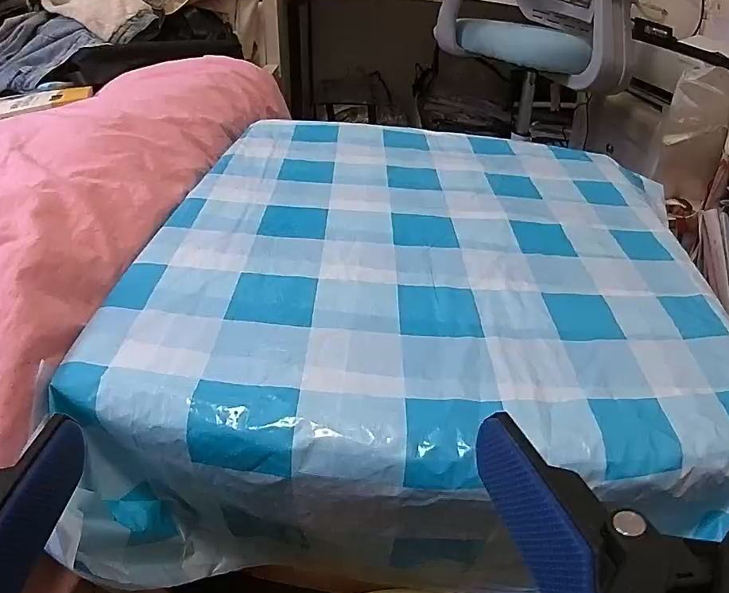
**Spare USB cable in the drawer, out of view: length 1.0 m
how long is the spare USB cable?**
The spare USB cable is 1.0 m long.

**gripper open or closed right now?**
Open

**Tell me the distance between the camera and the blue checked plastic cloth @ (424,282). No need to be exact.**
It's about 36 centimetres away.

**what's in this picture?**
A table covered with a blue and white checked plastic cloth, next to something draped in pink fabric, with an office chair and clutter behind.

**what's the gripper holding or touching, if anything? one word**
Nothing

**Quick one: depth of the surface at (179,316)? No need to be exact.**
Roughly 31 centimetres.

